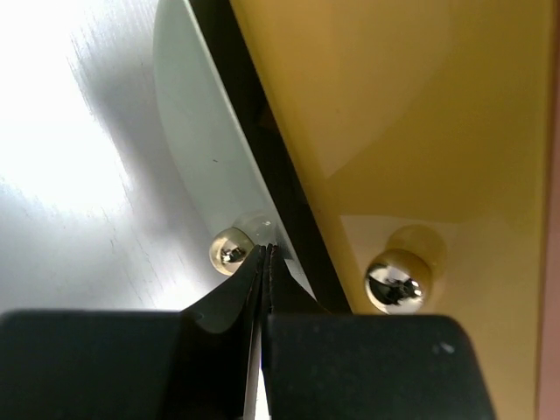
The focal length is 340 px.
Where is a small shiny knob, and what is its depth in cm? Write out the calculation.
Position in the image: (232, 245)
Endpoints: (215, 268), (242, 231)
Apparent size = sqrt((242 - 215)^2 + (268 - 231)^2) = 46 px
Actual size ≈ 2.0 cm
Depth = focal length * actual size / apparent size = 340 * 2.0 / 46 = 14.8 cm
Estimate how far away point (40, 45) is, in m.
0.150
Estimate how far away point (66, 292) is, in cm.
17.3
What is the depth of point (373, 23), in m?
0.077
